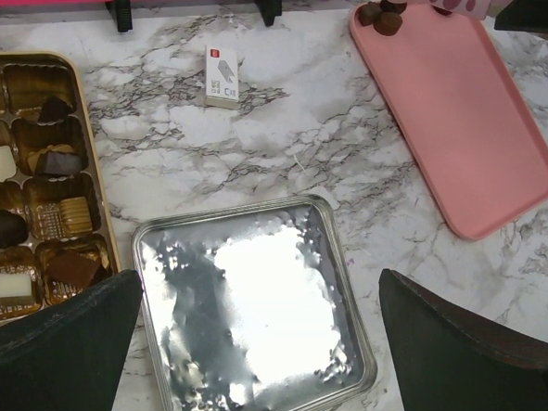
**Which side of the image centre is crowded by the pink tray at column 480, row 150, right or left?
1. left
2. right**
2.

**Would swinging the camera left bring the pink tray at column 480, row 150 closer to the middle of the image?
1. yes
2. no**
2.

